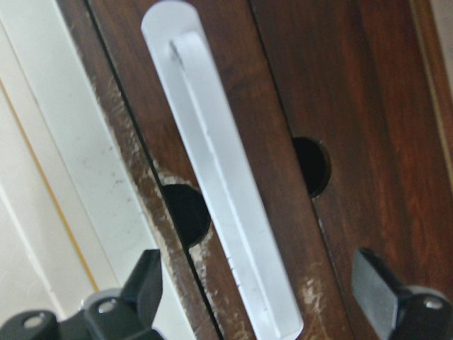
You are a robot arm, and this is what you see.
Is the handle on the left or right of the gripper as seen in the photo?

left

Along the line the hand is pointing, how far ahead of the fingertips does the handle lie?

roughly 29 mm

Looking at this wrist-camera photo, should the end effector go up or down to be pointed right at the handle?

up

